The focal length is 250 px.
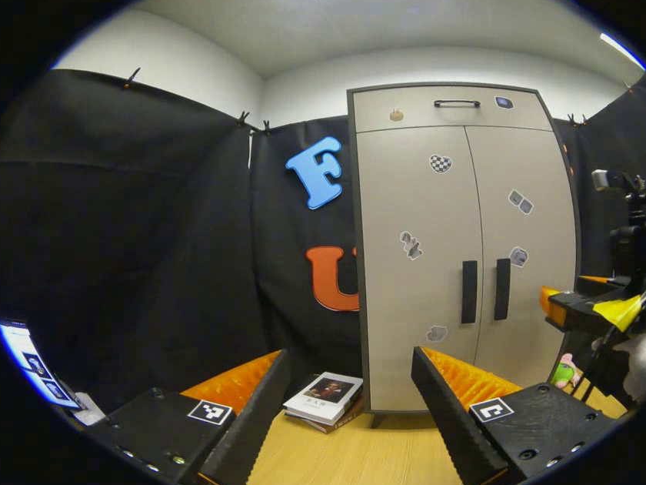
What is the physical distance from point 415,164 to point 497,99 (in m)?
0.310

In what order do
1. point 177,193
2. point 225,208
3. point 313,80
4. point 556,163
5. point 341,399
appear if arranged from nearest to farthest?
point 556,163, point 341,399, point 177,193, point 225,208, point 313,80

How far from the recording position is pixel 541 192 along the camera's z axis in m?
0.350

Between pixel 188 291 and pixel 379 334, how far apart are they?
2.094ft

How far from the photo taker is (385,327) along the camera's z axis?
47.4 cm

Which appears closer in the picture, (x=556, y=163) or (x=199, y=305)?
(x=556, y=163)

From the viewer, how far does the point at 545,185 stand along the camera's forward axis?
0.343 meters

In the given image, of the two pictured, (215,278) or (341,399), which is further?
(215,278)

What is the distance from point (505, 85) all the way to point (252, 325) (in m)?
1.276

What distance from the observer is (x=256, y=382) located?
0.343 feet

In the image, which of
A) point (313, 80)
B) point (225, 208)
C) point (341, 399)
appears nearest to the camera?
point (341, 399)

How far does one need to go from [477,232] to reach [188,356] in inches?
37.40

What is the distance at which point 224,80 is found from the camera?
4.074 feet

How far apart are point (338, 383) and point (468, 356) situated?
0.420 m

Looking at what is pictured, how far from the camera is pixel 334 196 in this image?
3.102 ft

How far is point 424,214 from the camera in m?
0.446

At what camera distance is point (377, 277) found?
47.6cm

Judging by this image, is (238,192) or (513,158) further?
(238,192)

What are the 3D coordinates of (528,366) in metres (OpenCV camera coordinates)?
(0.469, 0.334, 0.352)

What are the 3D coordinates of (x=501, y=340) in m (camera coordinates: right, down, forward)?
(0.379, 0.244, 0.388)

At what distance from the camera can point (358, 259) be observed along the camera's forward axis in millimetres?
487

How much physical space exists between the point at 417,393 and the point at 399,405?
6.3cm

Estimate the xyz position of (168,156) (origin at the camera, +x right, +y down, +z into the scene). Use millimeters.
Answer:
(-531, -323, 665)
